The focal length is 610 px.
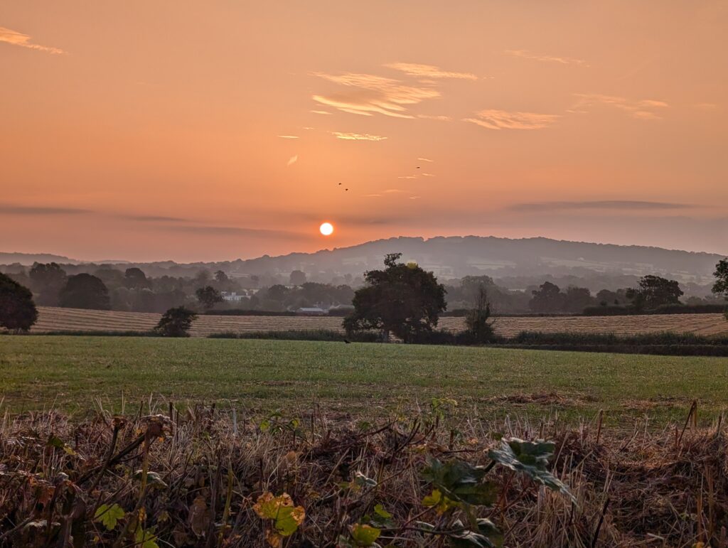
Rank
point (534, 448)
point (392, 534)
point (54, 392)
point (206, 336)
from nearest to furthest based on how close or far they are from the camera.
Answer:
point (534, 448)
point (392, 534)
point (54, 392)
point (206, 336)

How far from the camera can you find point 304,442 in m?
3.71

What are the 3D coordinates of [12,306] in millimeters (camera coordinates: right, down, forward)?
(-36214, 3369, 62344)

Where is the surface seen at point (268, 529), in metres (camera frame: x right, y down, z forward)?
(-0.36, 0.96, 2.27)

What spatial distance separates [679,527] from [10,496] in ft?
10.5

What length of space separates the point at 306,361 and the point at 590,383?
15.4m

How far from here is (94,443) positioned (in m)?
3.80

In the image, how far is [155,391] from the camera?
848 inches

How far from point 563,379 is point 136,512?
27843 millimetres

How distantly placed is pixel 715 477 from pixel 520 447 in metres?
2.08

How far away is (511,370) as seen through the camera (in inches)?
1272

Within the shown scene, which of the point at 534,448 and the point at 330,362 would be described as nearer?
the point at 534,448

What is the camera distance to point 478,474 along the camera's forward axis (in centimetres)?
216

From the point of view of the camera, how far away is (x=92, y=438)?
12.7ft

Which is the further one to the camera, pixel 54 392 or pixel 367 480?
pixel 54 392

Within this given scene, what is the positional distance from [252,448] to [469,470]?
1594mm

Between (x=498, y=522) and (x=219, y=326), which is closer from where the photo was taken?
(x=498, y=522)

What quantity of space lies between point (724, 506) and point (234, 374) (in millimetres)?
25435

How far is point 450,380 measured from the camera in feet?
88.1

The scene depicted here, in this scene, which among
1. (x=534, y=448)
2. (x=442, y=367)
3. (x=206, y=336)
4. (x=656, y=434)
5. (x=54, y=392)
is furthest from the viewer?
(x=206, y=336)

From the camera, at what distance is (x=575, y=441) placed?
3.91 metres

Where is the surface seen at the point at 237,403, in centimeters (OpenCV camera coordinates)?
(-379, 389, 1819)

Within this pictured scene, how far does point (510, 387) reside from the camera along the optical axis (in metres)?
24.7
